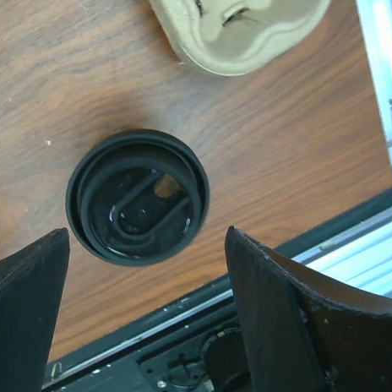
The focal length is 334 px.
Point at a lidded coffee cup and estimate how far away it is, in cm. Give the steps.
Location: (136, 198)
Edges: (78, 240), (196, 157)
Size in pixels = √((196 − 78)² + (240 − 157)²) = 144 px
Actual size ≈ 8.8 cm
Depth = focal length × actual size / size in pixels = 334 × 8.8 / 144 = 20.4 cm
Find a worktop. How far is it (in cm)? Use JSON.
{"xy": [0, 88], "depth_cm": 25.8}
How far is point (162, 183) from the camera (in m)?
0.192
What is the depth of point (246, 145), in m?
0.303
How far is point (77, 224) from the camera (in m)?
0.203
